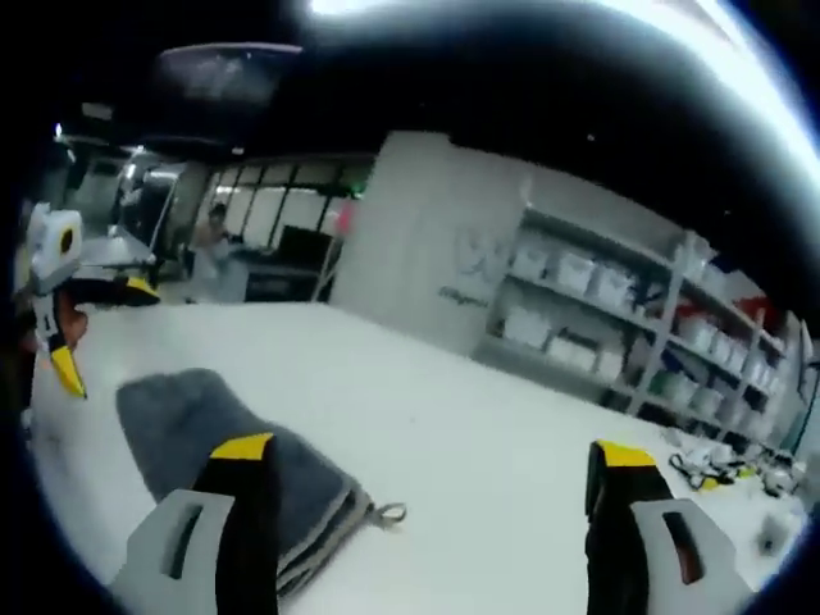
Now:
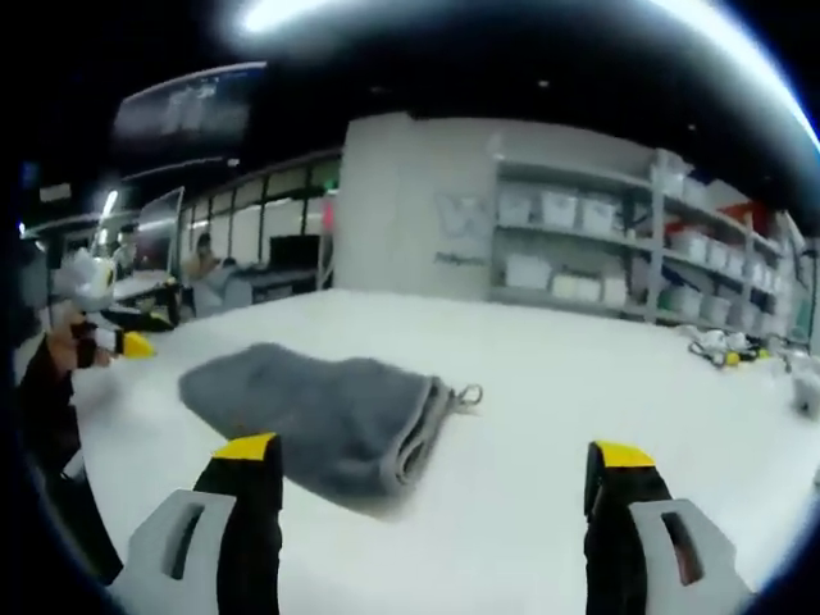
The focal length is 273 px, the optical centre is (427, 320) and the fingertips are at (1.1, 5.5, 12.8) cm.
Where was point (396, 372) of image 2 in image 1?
[316, 462]
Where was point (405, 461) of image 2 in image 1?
[288, 580]
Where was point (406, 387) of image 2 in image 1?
[321, 488]
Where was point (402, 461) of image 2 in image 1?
[283, 583]
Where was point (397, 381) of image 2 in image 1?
[314, 477]
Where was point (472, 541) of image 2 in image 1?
out of view
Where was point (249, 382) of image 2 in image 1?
[177, 421]
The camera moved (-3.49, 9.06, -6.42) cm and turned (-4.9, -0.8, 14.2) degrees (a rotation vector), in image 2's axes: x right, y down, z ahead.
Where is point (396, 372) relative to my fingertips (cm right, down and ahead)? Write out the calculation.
Same point in image 1: (316, 462)
Lens distortion: too large to triangulate
Depth by eye ≈ 32.5 cm
Right of the camera = (x − centre x) × depth ÷ focal length = (396 − 427) × 32.5 ÷ 273 = -3.7 cm
Down from the camera = (y − centre y) × depth ÷ focal length = (372 − 320) × 32.5 ÷ 273 = 6.2 cm
Offset = (right, down, depth) − fingertips = (-3.7, 6.2, 32.5) − (1.1, 5.5, 12.8) = (-4.8, 0.7, 19.7) cm
Would closing now pinch that exact spot? no
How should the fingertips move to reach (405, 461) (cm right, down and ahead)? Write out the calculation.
Same point in image 1: (288, 580)
Lens distortion: too large to triangulate
Depth by eye ≈ 18.9 cm
Right of the camera ≈ -1.7 cm
Down from the camera ≈ 10.9 cm
Offset = (right, down, depth) − fingertips = (-1.7, 10.9, 18.9) − (1.1, 5.5, 12.8) = (-2.8, 5.4, 6.1) cm
Would closing now pinch that exact spot? no
